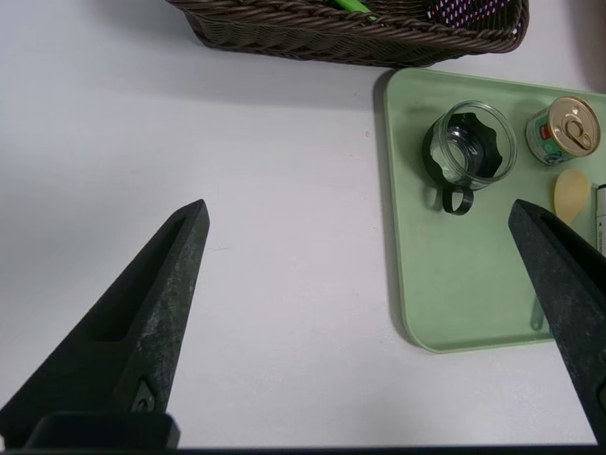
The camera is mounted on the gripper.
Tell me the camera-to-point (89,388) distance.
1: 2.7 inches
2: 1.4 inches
1: 2.7 inches
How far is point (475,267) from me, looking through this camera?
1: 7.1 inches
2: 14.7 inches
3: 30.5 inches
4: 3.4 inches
2: 14.7 inches
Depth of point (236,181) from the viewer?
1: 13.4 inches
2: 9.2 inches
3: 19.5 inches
1: 13.4 inches
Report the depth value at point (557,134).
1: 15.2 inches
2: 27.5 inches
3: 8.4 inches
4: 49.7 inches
1: 15.2 inches
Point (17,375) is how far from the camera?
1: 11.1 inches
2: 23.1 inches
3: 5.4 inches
1: 11.1 inches
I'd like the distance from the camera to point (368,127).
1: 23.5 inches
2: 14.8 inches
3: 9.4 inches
2: 14.8 inches
